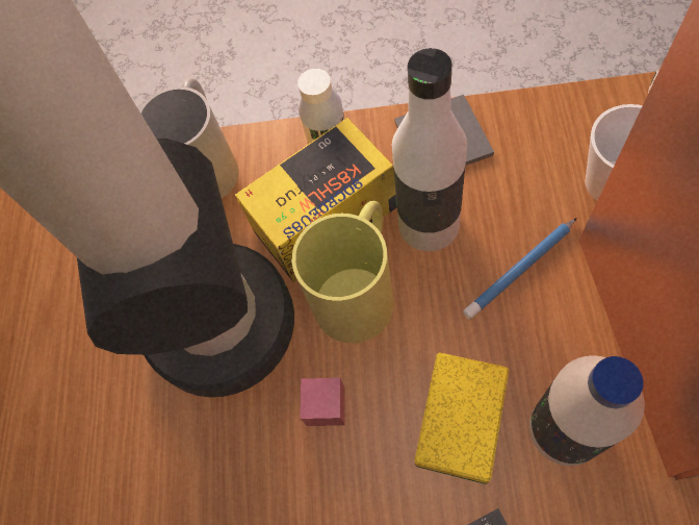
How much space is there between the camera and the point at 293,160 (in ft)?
1.990

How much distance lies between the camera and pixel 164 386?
2.014 feet

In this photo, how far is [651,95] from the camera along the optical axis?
16.83 inches

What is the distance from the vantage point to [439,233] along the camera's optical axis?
2.000 ft

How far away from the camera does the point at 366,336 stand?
0.602 m

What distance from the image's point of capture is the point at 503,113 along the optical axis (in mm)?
698

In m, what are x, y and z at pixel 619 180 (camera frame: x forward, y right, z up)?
(0.507, 0.206, 0.062)

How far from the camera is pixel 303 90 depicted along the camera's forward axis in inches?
23.47

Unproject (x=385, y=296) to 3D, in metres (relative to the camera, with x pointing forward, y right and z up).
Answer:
(0.558, 0.030, -0.029)

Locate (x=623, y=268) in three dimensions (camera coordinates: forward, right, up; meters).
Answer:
(0.536, 0.222, -0.005)

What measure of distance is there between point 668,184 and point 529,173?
0.781 feet

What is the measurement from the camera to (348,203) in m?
0.594

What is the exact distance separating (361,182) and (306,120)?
8.9 cm

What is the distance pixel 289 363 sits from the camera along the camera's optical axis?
611mm

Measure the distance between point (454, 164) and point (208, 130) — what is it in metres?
0.237

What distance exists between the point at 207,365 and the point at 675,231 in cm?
38.6
